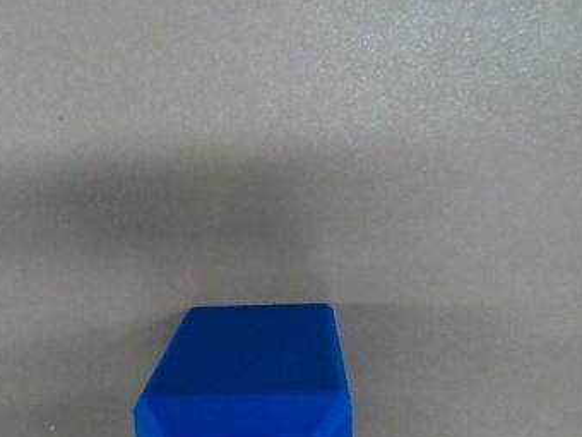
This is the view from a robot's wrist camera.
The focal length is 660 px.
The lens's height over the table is 196 mm.
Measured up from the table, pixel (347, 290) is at 0 mm.
